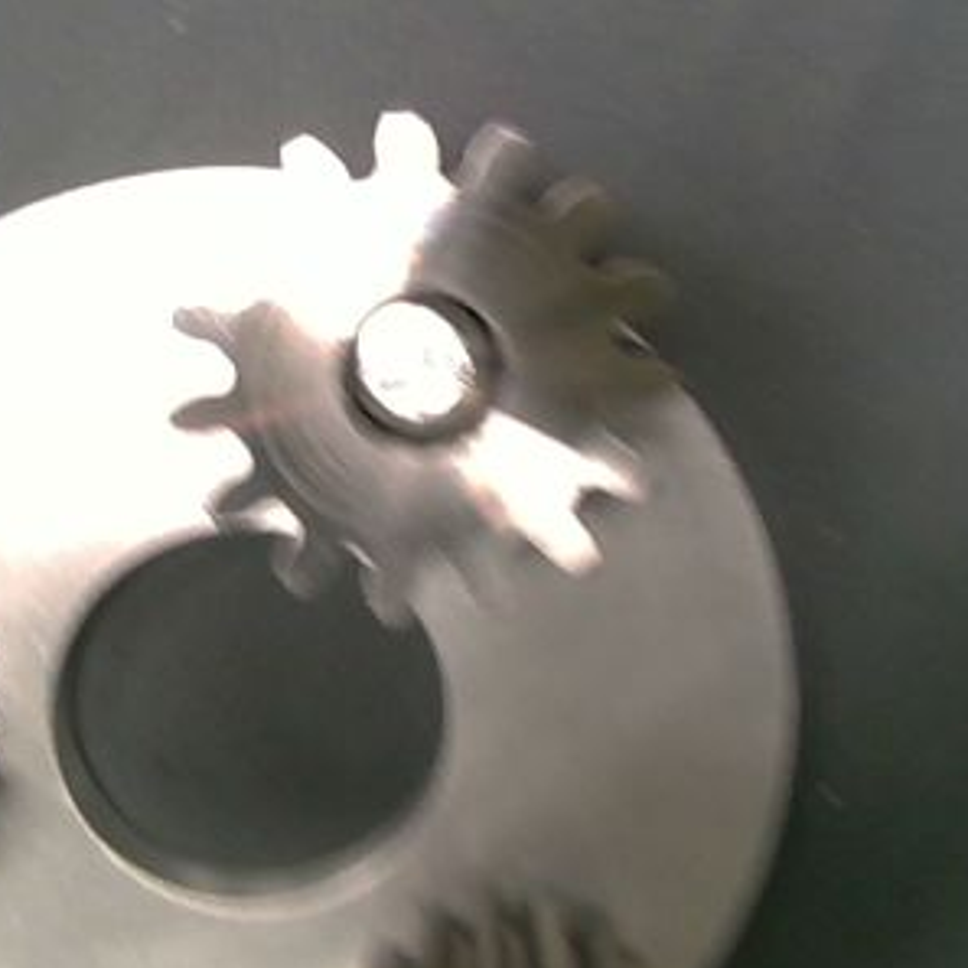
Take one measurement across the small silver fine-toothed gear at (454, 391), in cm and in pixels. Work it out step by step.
Actual size ≈ 3.9 cm
Opposite edges: (286, 284), (624, 500)
Size in the image = sqrt((624 - 286)^2 + (500 - 284)^2) = 401 px
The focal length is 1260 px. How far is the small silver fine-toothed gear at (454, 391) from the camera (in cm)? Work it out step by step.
Depth = focal length * actual size / size in the image = 1260 * 3.9 / 401 = 12.3 cm
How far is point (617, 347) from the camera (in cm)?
12.3
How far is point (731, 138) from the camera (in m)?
0.158
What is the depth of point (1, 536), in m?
0.152
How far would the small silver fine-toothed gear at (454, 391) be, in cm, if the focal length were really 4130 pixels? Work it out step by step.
Depth = focal length * actual size / size in the image = 4130 * 3.9 / 401 = 40.2 cm
